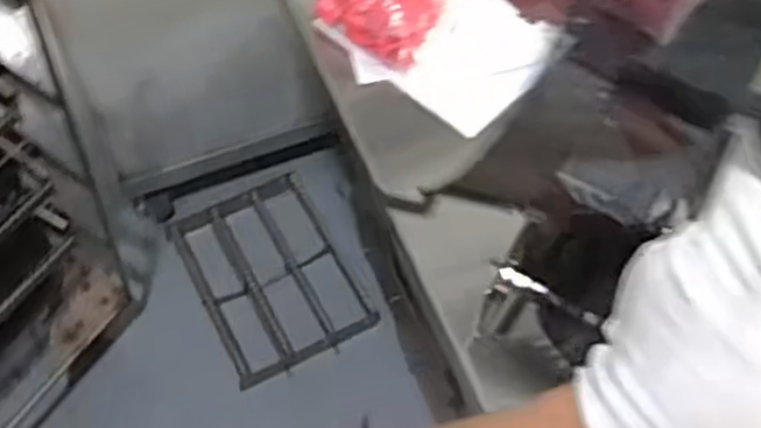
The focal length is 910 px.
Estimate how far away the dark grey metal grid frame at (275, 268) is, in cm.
155.0
